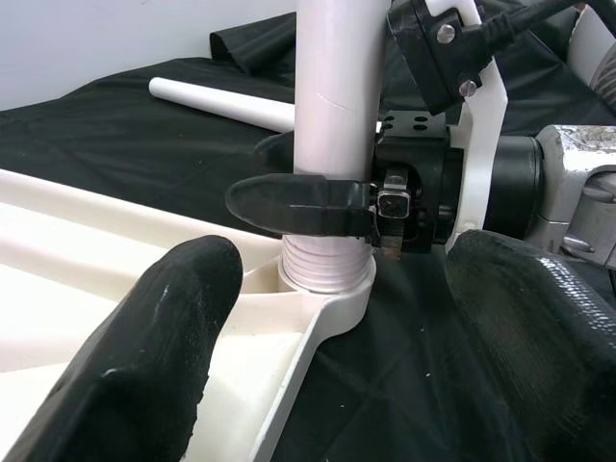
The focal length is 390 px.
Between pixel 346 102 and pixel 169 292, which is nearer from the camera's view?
pixel 169 292

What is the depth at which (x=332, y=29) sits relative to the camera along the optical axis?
14.5 cm

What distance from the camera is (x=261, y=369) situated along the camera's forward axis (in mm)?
170

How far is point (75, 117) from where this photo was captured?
15.86 inches

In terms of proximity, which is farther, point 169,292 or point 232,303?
point 232,303

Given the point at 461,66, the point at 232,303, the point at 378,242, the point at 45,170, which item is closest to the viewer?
the point at 232,303

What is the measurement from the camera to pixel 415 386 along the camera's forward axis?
7.35 inches

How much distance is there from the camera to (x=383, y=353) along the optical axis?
0.657ft

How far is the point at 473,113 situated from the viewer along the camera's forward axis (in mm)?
137

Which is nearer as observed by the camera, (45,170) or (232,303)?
(232,303)

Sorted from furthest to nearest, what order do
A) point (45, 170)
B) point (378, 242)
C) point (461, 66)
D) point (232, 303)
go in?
point (45, 170)
point (378, 242)
point (461, 66)
point (232, 303)

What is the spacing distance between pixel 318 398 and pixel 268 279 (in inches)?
2.39

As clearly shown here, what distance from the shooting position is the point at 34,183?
230 mm

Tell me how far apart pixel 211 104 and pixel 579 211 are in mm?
351

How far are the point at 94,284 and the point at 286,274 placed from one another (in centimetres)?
9.5

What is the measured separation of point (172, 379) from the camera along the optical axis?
0.062m

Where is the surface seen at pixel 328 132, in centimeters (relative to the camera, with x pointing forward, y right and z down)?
(16.3, 0.6, -4.1)

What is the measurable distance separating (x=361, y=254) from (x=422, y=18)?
0.326ft

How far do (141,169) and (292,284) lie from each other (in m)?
0.213

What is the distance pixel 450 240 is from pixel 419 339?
73 millimetres

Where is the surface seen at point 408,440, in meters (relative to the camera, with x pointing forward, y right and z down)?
(0.166, 0.041, 0.090)

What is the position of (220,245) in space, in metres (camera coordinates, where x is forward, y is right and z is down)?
(0.093, -0.022, 0.004)

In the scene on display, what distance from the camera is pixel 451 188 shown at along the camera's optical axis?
5.99 inches
